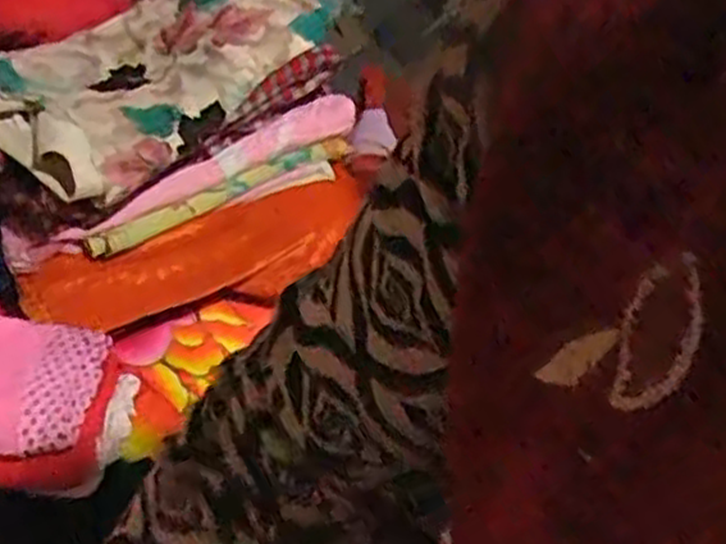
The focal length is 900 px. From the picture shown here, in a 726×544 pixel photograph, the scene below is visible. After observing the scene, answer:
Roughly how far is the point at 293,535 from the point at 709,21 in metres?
0.235

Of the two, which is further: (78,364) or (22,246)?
(22,246)

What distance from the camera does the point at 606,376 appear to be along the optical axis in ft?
0.704

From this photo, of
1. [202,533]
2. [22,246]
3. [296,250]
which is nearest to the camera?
[202,533]

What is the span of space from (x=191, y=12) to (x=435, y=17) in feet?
6.436

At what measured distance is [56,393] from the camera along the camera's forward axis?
630 mm

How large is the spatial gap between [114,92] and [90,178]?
13.4 centimetres

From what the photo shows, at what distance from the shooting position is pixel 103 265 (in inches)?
28.16

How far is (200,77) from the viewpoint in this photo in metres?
0.766

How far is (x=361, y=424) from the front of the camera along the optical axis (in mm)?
304

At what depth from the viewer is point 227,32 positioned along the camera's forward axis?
0.784 metres

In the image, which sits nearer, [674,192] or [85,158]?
[674,192]

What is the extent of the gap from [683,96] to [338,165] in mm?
654

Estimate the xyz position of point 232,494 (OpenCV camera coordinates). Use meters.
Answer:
(-0.051, 0.087, 0.343)

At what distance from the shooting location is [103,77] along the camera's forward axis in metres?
0.792

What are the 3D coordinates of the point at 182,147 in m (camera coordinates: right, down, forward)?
(-0.149, -0.102, 0.737)

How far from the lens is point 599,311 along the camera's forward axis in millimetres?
213

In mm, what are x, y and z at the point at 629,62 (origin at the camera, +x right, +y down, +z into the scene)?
(55, -44, 201)

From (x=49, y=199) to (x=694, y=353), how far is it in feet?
1.867

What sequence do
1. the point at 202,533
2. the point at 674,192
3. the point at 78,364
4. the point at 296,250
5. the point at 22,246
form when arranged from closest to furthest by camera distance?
1. the point at 674,192
2. the point at 202,533
3. the point at 78,364
4. the point at 22,246
5. the point at 296,250

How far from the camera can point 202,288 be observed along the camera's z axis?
2.442 feet

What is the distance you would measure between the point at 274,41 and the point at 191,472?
1.686 ft

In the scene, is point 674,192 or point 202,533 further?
point 202,533
